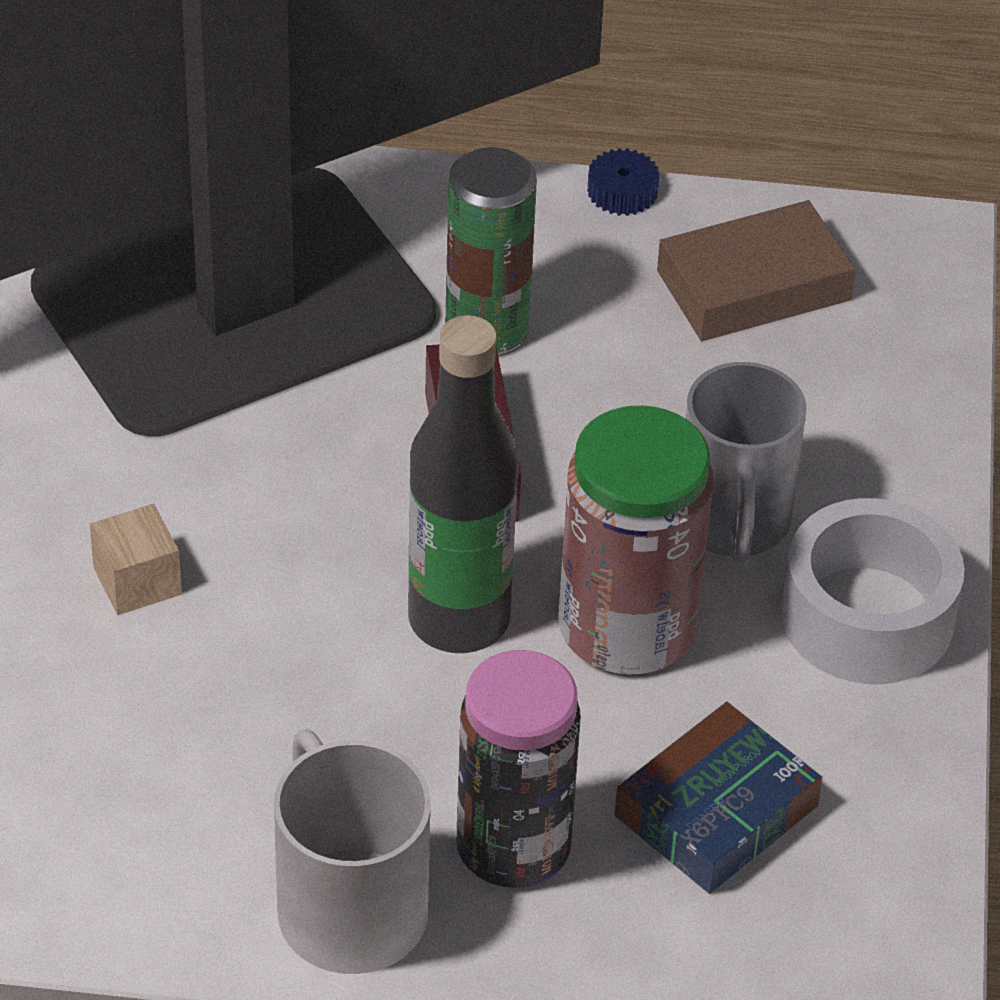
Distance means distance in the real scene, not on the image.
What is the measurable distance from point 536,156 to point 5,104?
1484 millimetres

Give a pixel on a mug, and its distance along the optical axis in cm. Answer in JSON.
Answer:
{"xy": [749, 453], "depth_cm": 197.9}

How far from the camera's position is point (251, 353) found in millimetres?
2133

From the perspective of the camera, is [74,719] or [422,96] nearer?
[74,719]

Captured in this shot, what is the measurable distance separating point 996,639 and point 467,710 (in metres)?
1.286

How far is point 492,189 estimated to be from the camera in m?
2.057

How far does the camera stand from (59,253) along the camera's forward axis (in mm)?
2060

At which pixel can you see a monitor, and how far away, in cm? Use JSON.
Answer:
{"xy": [228, 154], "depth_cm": 203.8}

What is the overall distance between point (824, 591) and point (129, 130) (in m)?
0.488

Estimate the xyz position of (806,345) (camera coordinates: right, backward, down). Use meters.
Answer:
(0.193, -2.166, -0.097)

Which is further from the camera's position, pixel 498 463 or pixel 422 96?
pixel 422 96

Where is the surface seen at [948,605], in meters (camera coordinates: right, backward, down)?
(0.256, -1.962, 0.060)

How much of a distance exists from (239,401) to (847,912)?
508mm

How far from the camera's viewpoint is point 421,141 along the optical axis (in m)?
3.411

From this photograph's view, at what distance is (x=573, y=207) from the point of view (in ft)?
7.364

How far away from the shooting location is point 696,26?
11.617 feet

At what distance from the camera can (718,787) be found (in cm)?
189.5

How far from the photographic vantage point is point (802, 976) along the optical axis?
1.847 meters
